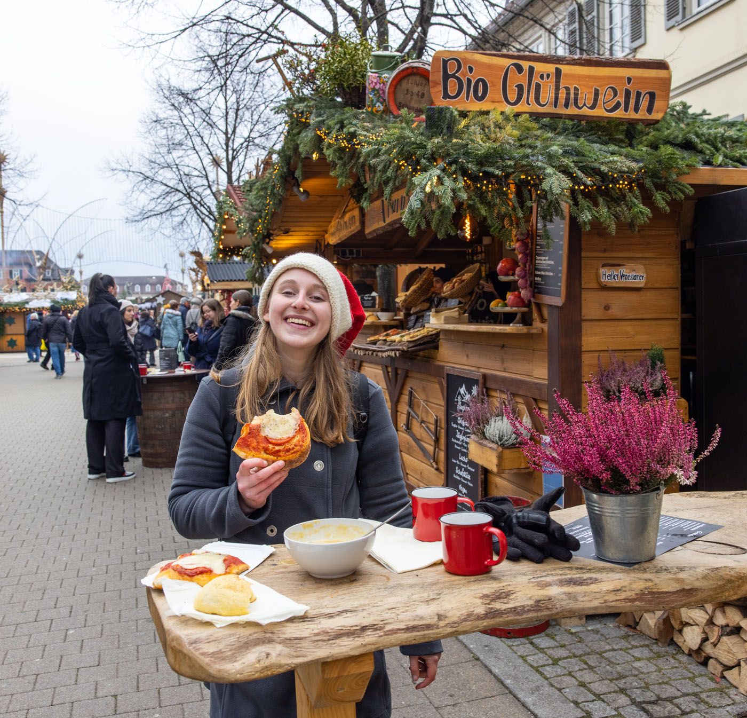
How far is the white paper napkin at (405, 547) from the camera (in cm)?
193.7
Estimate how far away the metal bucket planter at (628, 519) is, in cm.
189.8
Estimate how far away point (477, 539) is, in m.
1.78
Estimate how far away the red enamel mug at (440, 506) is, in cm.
199.0
